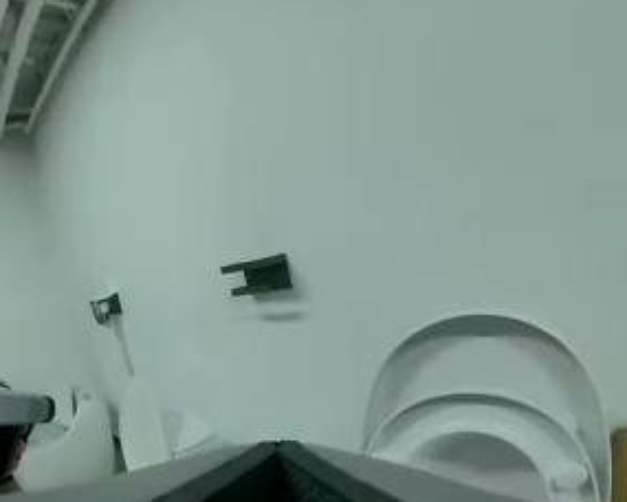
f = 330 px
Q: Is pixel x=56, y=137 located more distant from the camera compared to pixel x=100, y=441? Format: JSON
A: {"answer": true}
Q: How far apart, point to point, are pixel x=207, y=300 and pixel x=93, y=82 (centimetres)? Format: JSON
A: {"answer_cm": 133}
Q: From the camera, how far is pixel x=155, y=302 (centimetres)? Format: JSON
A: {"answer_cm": 131}
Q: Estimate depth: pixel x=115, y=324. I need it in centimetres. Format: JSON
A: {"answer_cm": 161}
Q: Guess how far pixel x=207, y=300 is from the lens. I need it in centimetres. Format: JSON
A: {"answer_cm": 111}
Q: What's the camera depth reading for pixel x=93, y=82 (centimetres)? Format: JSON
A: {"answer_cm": 140}
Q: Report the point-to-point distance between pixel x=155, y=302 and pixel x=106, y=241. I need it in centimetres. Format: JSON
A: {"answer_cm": 51}
